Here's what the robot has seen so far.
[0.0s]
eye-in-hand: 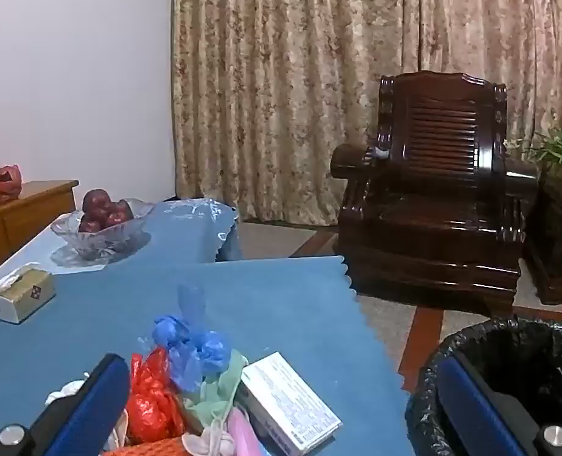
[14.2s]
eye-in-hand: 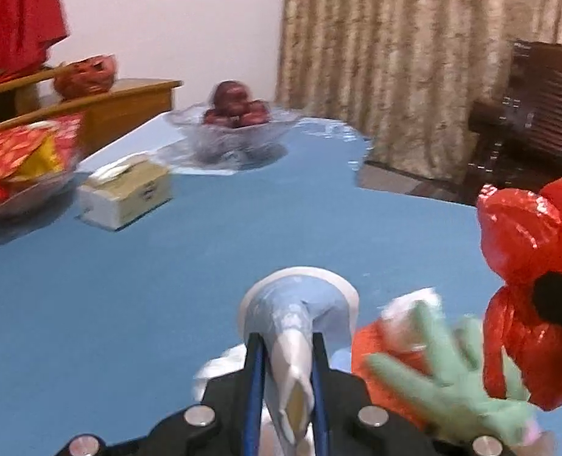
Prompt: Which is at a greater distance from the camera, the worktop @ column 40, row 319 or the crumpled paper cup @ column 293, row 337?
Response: My answer is the worktop.

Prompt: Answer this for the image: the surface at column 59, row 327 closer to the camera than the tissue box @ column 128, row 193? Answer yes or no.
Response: Yes.

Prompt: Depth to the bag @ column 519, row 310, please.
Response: The bag @ column 519, row 310 sits about 12.3cm away.

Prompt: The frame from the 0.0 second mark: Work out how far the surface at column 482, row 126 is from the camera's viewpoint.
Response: Roughly 169.9cm from the viewpoint.

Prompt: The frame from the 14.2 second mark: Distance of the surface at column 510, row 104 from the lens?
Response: About 152.3cm from the camera.

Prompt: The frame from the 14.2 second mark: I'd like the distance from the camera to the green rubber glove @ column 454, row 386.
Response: Its depth is about 20.5cm.

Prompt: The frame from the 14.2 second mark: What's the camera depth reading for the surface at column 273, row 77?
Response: It's roughly 253.2cm from the lens.

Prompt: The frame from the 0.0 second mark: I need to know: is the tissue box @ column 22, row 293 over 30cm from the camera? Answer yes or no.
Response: Yes.

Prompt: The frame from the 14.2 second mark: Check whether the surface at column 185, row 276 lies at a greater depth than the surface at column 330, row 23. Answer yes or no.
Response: No.

